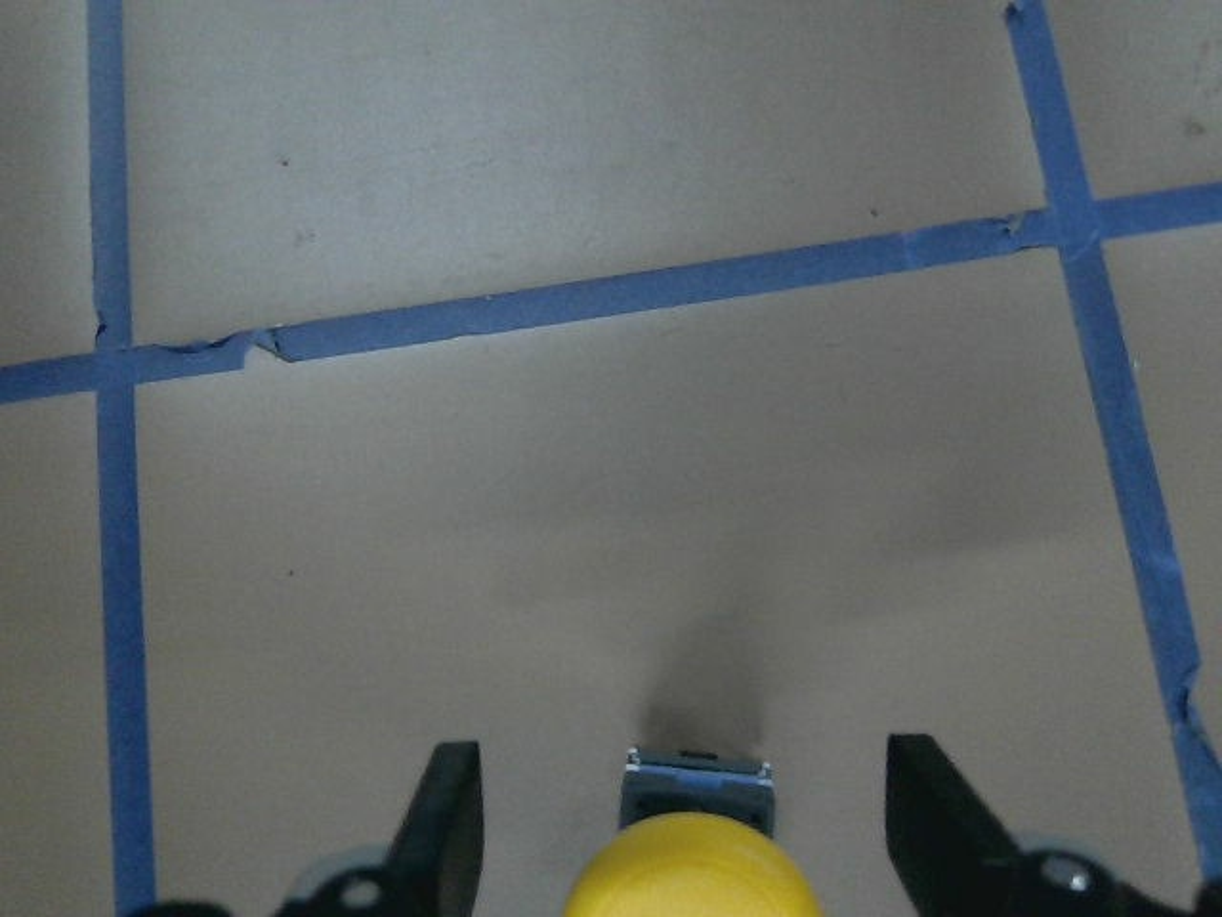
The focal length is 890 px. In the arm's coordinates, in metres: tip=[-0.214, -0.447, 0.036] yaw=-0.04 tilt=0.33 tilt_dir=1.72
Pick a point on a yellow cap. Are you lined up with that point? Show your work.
Yellow cap: at (692, 875)
Where the gripper would land: (680, 765)
Error right in the image ≈ 0.001 m
Error up in the image ≈ -0.010 m
Image right, in the arm's axes = (cos(yaw), sin(yaw)) = (cos(-0.04), sin(-0.04)) = (0.999, -0.040)
Image up, in the arm's axes = (-sin(yaw), cos(yaw)) = (0.040, 0.999)
Move = error right × image right + error up × image up = 0.001 × (0.999, -0.040) + (-0.010) × (0.040, 0.999) = (0.001, -0.010) m
Goal = tip + move = (-0.214, -0.447) + (0.001, -0.010) = (-0.213, -0.457) m
Distance to move = √(0.001² + (-0.010)²) = 0.010 m
Lined up (within 0.02 m)? 0.010 < 0.02, so yes
